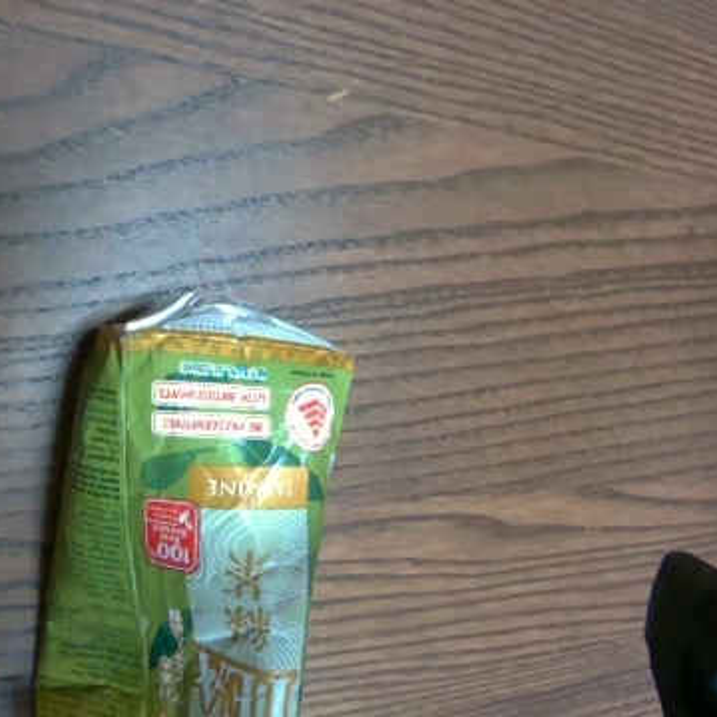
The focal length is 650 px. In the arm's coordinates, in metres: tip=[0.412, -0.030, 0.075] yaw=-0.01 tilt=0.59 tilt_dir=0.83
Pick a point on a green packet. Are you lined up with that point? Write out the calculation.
Green packet: at (212, 399)
Where the gripper would land: (214, 522)
Gap right in the image ≈ 0.000 m
Gap up in the image ≈ 0.025 m
Image right, in the arm's axes = (cos(yaw), sin(yaw)) = (cos(-0.01), sin(-0.01)) = (1.000, -0.010)
Image up, in the arm's axes = (-sin(yaw), cos(yaw)) = (0.010, 1.000)
Move = gap right × image right + gap up × image up = 0.000 × (1.000, -0.010) + 0.025 × (0.010, 1.000) = (0.000, 0.025) m
New position = tip + move = (0.412, -0.030) + (0.000, 0.025) = (0.412, -0.005) m
Length of the move = √(0.000² + 0.025²) = 0.025 m
Lined up (within 0.02 m)? 0.025 ≥ 0.02, so no
